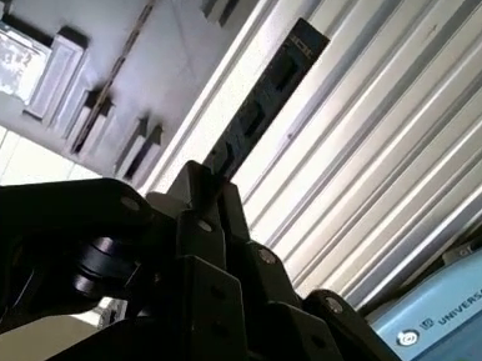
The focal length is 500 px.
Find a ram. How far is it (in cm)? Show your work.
Position in the image: (262, 104)
Edges: (215, 171), (314, 29)
Span in the image = sqrt((314 - 215)^2 + (171 - 29)^2) = 173 px
Actual span ≈ 4.9 cm
Depth = focal length * actual span / span in the image = 500 * 4.9 / 173 = 14.2 cm
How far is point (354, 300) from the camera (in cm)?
39.8
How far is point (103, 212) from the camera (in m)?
0.102
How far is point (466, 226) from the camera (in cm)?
36.4
